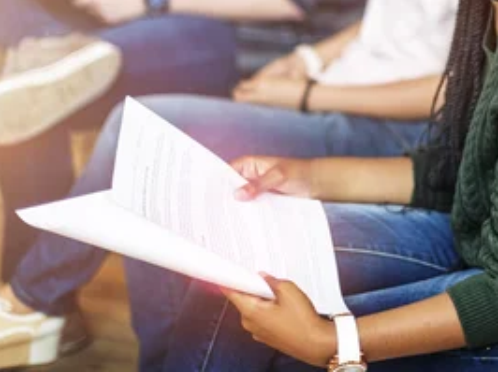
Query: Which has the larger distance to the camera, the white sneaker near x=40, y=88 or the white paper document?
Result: the white sneaker
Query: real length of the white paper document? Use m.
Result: about 0.28 m
